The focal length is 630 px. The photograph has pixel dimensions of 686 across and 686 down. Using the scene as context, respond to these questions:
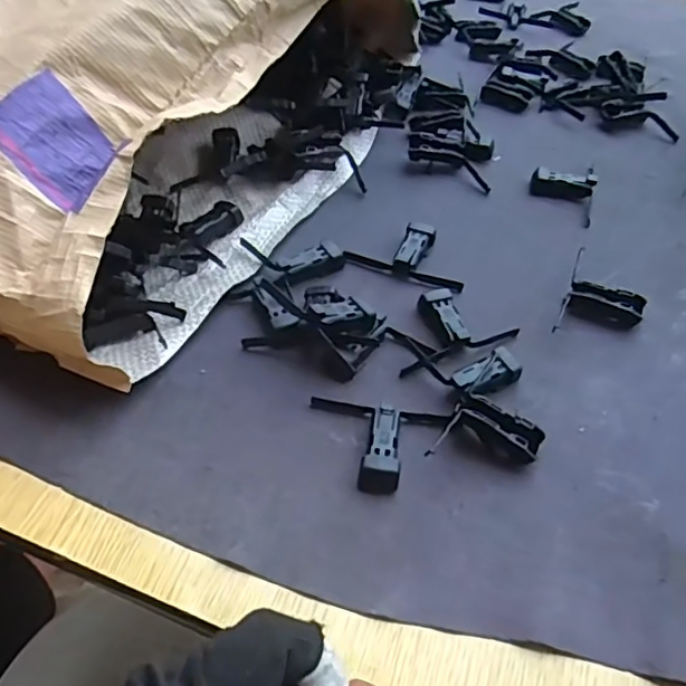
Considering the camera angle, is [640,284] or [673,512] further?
[640,284]

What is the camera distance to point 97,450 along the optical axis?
33.8 centimetres

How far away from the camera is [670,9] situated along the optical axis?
78.4cm

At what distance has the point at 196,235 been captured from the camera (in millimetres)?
429

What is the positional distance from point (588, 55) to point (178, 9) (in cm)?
44.8

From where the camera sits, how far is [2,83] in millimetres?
343

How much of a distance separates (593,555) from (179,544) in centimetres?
20.1

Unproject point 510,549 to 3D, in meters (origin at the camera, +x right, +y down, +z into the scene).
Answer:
(0.081, 0.100, 0.306)

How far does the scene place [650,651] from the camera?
0.27m

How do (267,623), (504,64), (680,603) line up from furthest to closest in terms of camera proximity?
1. (504,64)
2. (680,603)
3. (267,623)

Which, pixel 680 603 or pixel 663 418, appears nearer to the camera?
pixel 680 603

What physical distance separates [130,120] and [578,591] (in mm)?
348

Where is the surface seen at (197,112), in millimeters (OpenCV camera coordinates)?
(-87, -138, 376)

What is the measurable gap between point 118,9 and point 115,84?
4.2 cm

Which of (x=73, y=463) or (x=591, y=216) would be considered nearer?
(x=73, y=463)

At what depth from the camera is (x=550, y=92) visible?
59.1 cm

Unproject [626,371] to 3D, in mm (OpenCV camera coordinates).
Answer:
(172, 17, 383)

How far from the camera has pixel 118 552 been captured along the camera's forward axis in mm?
303

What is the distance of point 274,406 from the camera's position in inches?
14.16

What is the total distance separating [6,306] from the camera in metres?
0.32

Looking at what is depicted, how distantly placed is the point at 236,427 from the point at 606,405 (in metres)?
0.21

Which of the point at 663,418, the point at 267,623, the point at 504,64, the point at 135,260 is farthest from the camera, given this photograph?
the point at 504,64

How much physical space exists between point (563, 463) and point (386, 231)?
0.682 ft
